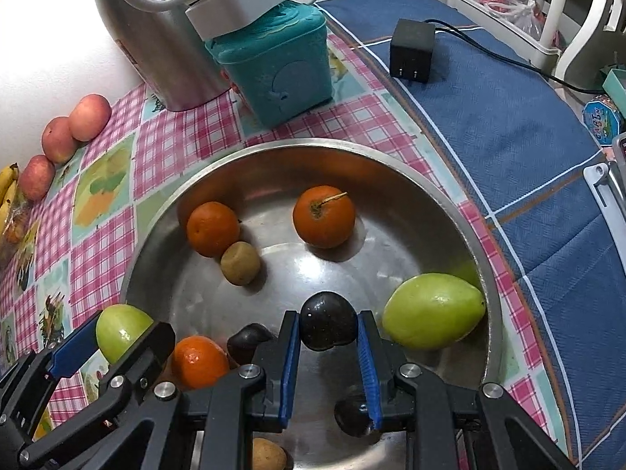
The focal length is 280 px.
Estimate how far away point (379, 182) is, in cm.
16.0
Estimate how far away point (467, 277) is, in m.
0.131
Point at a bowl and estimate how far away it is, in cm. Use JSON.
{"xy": [387, 220], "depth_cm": 16.8}
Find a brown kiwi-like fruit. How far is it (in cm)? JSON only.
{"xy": [240, 263], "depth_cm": 15.9}
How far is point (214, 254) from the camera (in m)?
0.169
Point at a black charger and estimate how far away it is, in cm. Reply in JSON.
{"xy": [412, 58], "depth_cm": 18.8}
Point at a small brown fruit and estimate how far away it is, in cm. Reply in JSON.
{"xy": [269, 457], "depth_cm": 12.1}
